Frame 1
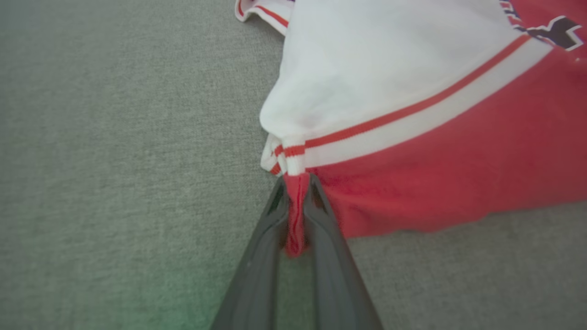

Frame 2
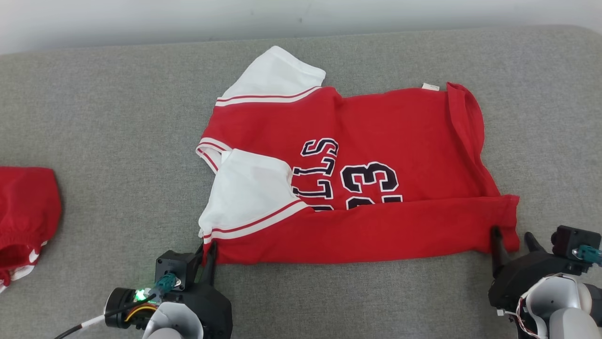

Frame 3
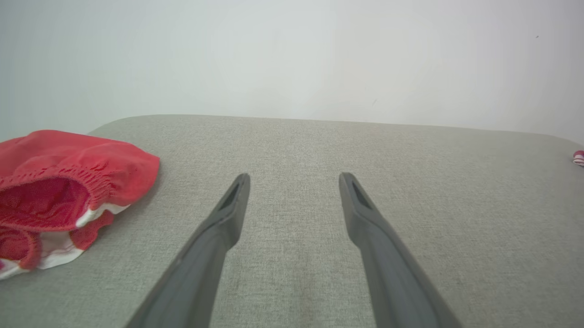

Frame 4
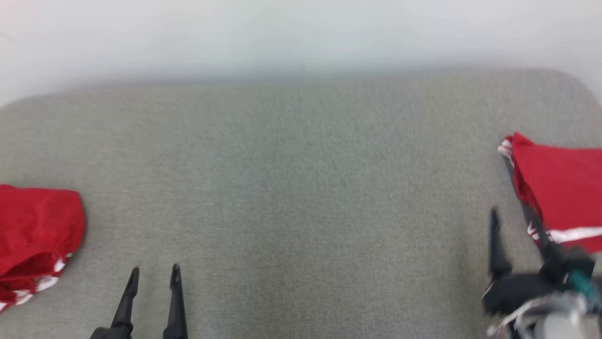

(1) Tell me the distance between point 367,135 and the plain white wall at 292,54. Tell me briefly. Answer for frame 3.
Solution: Between point 367,135 and the plain white wall at 292,54, the distance is 0.297m.
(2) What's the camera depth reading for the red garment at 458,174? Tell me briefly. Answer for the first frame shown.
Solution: Along the camera's viewing axis, the red garment at 458,174 is 0.093m out.
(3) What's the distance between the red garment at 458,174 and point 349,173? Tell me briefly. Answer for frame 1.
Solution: distance from the red garment at 458,174 to point 349,173 is roughly 0.047m
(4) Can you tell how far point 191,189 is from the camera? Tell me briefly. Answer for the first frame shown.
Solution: Measured from the camera, point 191,189 is 0.099m away.
